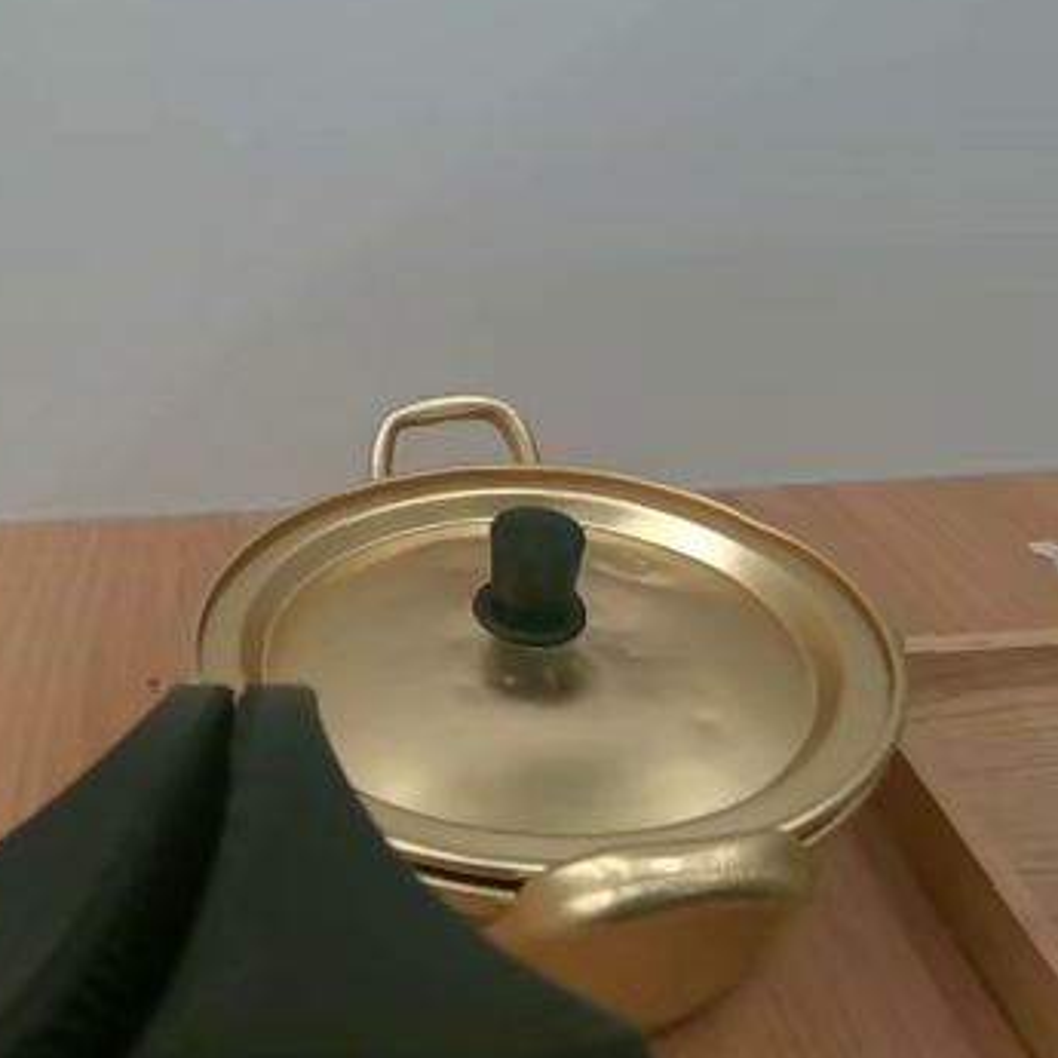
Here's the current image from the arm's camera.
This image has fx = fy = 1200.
- breadth of the black knob: 2.0 cm.
- straight-line distance the black knob at [525, 605] to the lid at [562, 660]: 1.6 cm.
- max dimension of the black knob: 3.3 cm.
